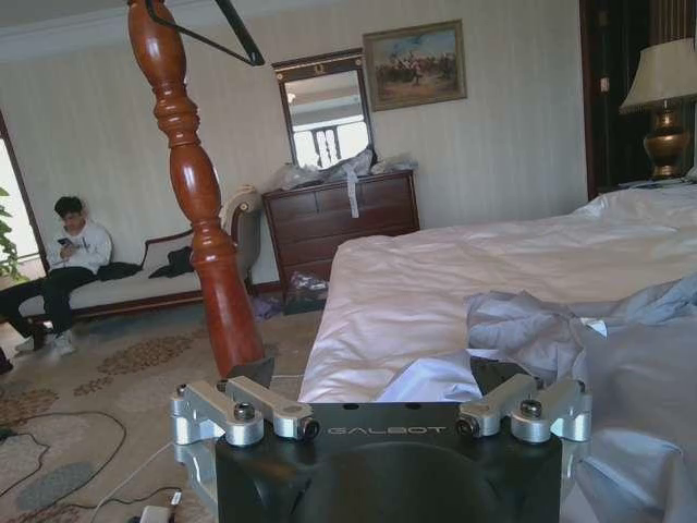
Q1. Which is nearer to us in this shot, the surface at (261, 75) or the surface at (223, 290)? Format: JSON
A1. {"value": "surface at (223, 290)"}

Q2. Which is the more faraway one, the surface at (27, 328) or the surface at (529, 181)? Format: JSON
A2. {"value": "surface at (529, 181)"}

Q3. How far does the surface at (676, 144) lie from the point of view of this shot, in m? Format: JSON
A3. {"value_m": 2.38}

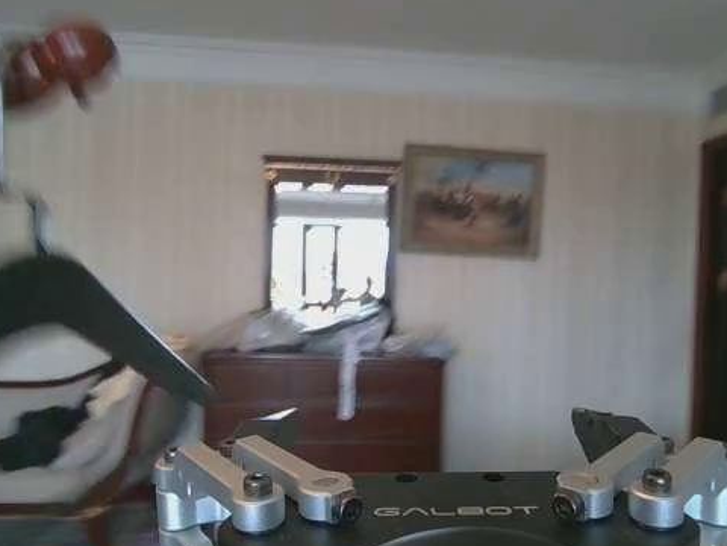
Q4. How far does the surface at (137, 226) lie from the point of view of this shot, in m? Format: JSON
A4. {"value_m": 3.36}

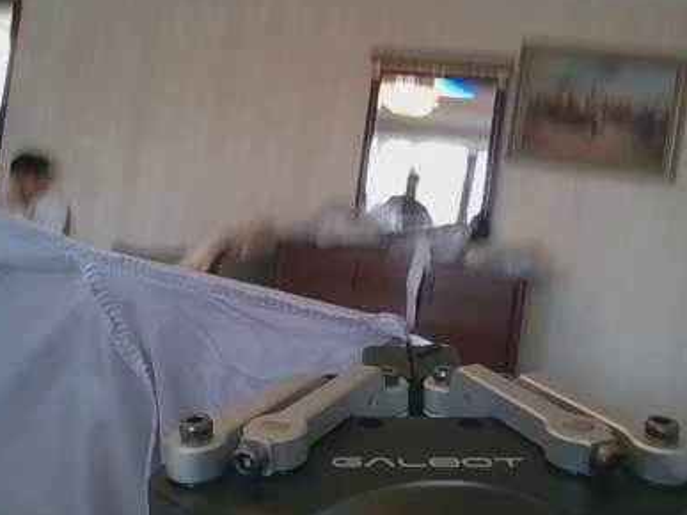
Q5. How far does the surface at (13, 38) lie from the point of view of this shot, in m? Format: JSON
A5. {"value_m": 4.41}

